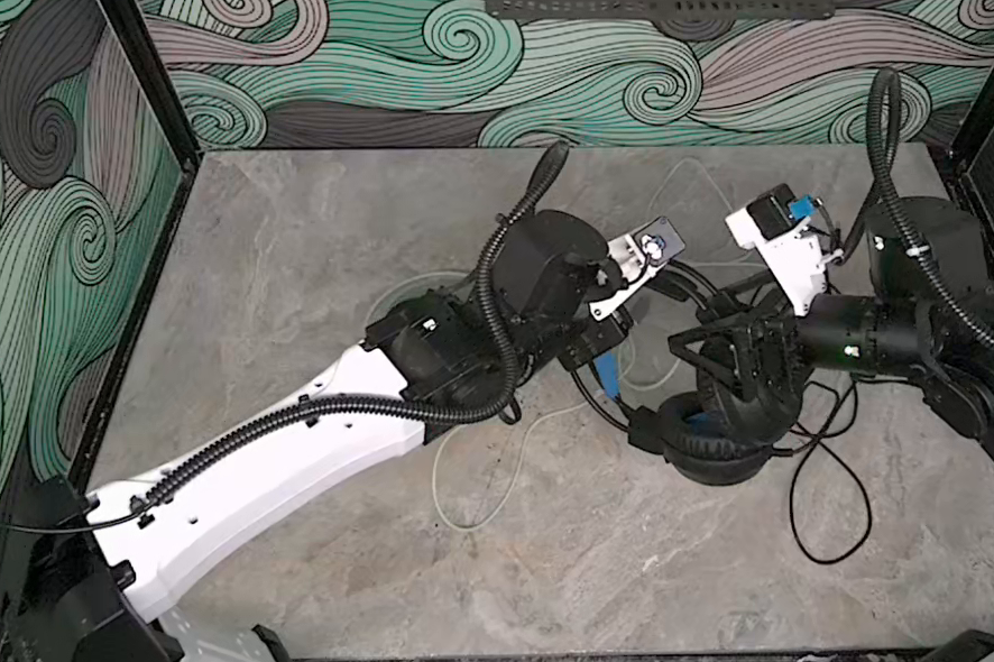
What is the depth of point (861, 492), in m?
0.903
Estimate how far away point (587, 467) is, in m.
0.921
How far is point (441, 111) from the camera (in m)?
1.236
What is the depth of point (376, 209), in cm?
118.7
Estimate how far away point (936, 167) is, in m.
1.243
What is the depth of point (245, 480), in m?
0.447
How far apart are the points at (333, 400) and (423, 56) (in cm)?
77.2
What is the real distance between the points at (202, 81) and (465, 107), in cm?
38.5
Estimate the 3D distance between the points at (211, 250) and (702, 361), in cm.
76.6
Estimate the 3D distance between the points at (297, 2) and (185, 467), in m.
0.795
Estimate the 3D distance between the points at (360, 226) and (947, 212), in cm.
82.2
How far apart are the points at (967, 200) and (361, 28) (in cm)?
94.6
